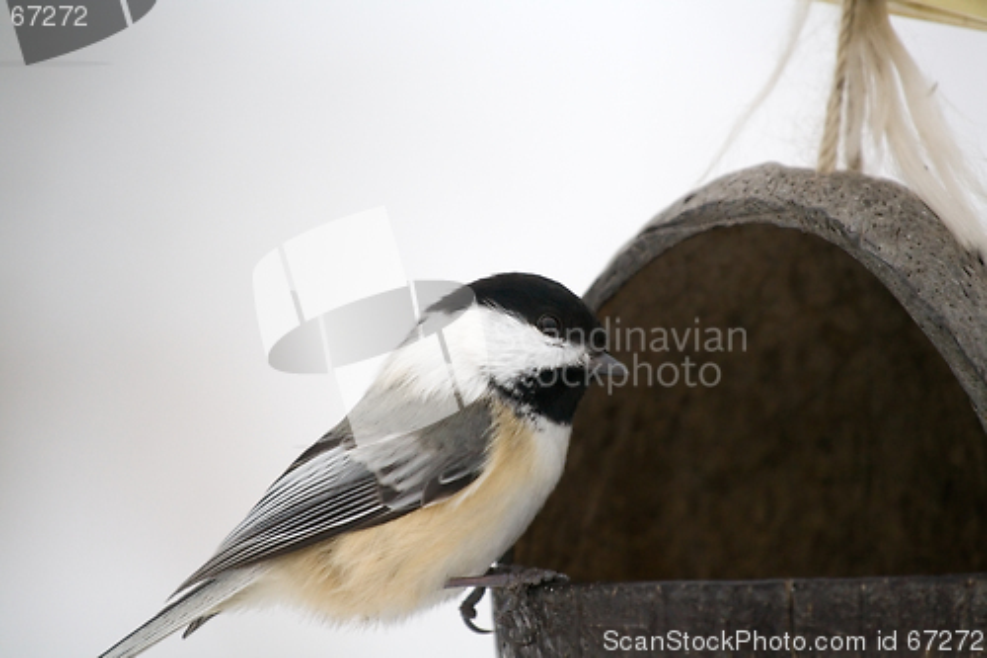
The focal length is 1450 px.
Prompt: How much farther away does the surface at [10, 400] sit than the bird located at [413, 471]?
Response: About 10.7 centimetres.

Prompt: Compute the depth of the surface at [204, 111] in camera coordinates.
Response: About 41.9 centimetres.

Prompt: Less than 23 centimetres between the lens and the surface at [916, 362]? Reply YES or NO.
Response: NO.

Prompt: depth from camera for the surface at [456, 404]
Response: About 28.8 centimetres.

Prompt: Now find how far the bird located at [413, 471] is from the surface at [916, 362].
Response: About 15.7 centimetres.

